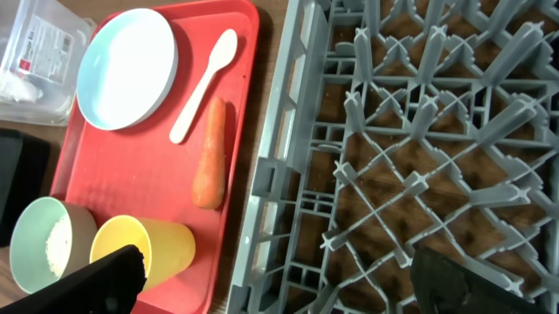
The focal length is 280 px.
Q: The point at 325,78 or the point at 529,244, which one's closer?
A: The point at 529,244
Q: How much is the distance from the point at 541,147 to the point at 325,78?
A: Roughly 19.3 centimeters
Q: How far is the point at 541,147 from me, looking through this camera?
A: Roughly 22.6 centimeters
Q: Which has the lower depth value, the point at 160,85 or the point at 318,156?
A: The point at 318,156
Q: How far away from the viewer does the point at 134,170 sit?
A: Roughly 38.4 centimeters
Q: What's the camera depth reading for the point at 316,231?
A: Roughly 28.1 centimeters
